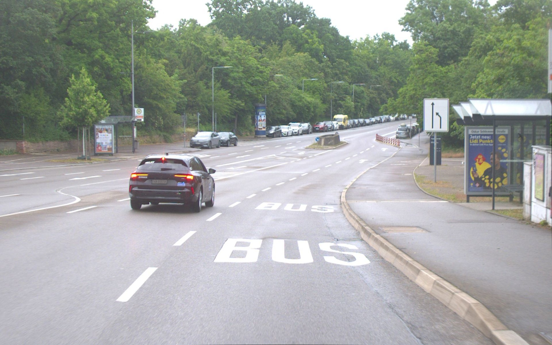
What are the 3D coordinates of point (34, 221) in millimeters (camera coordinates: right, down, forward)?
(-4634, 1009, 19048)

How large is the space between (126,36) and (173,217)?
57176mm

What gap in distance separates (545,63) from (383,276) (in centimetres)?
2067

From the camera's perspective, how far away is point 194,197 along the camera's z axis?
23.5m

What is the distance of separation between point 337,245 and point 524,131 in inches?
554

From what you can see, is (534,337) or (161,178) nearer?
(534,337)

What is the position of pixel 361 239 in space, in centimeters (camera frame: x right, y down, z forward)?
(163, 132, 1851)

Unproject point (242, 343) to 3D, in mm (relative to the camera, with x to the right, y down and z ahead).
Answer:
(-249, 1382, 7864)

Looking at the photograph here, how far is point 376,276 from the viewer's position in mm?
12547

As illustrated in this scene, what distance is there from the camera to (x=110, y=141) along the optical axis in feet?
231

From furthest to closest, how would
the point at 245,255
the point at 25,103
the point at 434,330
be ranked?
the point at 25,103
the point at 245,255
the point at 434,330

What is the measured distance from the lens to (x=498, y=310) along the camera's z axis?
872cm

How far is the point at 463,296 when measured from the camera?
9609mm

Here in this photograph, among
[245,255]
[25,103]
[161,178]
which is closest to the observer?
[245,255]

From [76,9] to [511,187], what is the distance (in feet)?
175

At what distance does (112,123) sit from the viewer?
7025 centimetres

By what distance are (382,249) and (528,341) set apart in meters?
8.22

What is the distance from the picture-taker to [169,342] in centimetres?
781

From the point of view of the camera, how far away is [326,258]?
47.3 ft

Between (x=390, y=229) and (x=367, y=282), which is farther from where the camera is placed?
(x=390, y=229)

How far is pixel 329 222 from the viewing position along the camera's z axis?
22.5 m

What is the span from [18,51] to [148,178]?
162ft

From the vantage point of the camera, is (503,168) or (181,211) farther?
(503,168)
